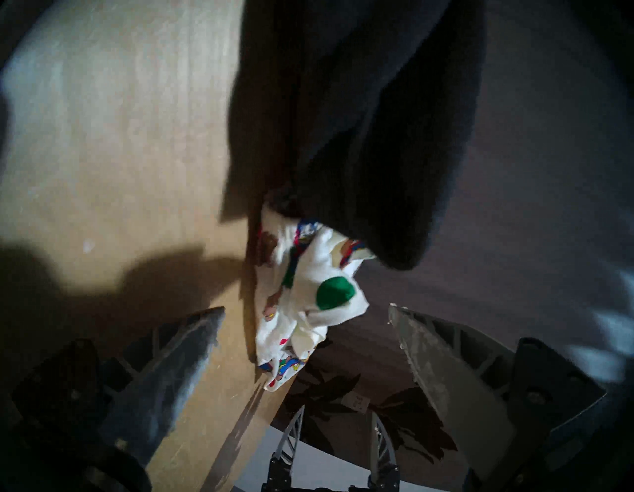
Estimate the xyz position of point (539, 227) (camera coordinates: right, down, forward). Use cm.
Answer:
(84.0, -6.1, 75.9)

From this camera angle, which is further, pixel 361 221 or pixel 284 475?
pixel 284 475

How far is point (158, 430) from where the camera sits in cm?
6.1

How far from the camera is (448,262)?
0.925m

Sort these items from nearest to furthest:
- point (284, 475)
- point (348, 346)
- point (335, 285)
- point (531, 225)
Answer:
point (335, 285)
point (284, 475)
point (531, 225)
point (348, 346)

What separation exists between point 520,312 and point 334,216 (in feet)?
3.997

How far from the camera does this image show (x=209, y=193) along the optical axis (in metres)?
0.096

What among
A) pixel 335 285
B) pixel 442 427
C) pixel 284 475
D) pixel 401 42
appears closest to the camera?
pixel 401 42

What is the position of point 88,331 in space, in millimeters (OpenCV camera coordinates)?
(-69, 27, 62)

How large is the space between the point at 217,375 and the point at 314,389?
110.8cm

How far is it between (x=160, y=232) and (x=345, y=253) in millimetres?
106

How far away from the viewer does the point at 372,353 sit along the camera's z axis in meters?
1.247

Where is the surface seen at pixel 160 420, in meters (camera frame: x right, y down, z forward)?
(-0.047, 0.054, 0.063)

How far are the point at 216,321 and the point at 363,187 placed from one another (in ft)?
0.283

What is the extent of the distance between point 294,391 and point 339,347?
0.340 meters

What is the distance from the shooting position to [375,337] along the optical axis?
1197mm

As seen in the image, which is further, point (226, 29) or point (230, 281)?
point (230, 281)

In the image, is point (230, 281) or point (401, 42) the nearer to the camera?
point (401, 42)

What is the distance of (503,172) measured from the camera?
743 millimetres

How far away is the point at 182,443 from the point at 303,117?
21.2 centimetres

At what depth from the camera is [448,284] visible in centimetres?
95.7

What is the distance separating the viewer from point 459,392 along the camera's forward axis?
64 mm

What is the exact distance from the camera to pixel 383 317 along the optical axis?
113.1 centimetres
